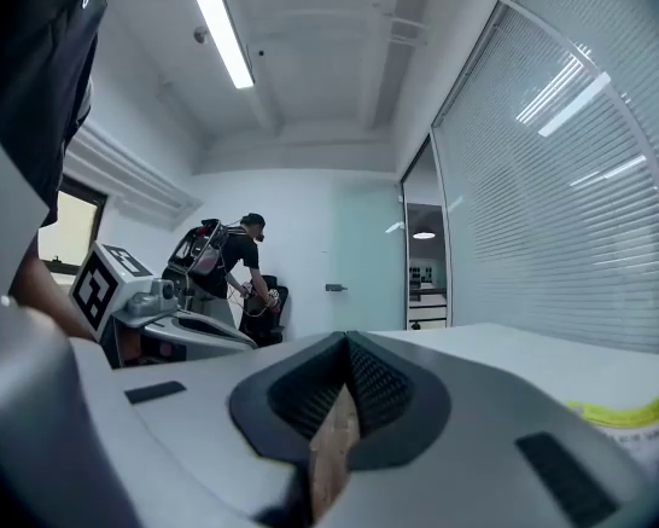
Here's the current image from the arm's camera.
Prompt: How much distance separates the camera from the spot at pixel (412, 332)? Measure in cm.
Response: ~68.1 cm

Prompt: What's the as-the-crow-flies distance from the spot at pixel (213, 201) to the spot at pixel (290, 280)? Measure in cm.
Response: ~153.9 cm

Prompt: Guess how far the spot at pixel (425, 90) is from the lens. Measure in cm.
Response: ~103.6 cm

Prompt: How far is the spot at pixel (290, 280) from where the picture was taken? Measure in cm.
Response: ~197.1 cm

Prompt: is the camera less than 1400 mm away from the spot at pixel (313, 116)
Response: No

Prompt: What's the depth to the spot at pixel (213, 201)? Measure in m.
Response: ~2.160 m

